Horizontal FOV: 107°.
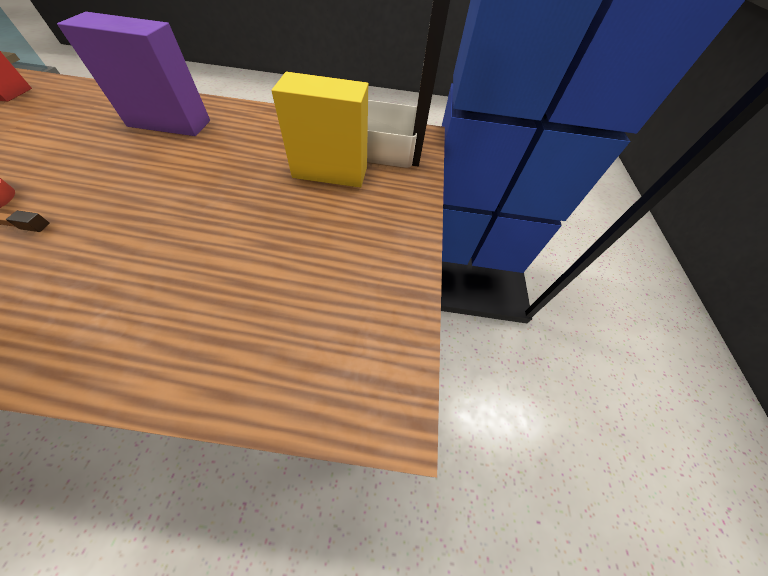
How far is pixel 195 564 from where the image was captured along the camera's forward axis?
861 mm

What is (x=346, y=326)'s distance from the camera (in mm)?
508

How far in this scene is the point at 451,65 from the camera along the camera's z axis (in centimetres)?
249.1

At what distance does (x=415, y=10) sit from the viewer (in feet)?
7.315

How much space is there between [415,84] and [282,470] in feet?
10.185

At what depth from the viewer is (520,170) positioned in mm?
908

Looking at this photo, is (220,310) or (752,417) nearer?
(220,310)

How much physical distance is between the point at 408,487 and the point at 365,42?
3.174 m

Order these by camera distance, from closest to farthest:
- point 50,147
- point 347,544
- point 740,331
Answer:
point 50,147, point 347,544, point 740,331

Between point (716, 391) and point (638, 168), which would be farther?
point (638, 168)

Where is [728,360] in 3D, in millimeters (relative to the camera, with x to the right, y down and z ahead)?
(1658, 349, 1361)

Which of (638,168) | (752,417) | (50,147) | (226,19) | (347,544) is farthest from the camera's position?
(226,19)

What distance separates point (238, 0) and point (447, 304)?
3012 mm

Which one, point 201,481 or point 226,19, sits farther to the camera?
point 226,19

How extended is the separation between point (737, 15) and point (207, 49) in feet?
12.551

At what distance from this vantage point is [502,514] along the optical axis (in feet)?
3.209

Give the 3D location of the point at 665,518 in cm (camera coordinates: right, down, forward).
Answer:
(99.8, 81.7, 100.3)

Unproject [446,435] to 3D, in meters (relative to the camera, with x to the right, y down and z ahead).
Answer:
(0.243, 0.574, 1.101)

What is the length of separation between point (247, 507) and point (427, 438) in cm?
89.6

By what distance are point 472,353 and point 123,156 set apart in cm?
137.0

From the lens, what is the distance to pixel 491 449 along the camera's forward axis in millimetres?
1085

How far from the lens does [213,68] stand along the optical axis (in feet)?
8.811

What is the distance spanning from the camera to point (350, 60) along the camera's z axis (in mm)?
2557
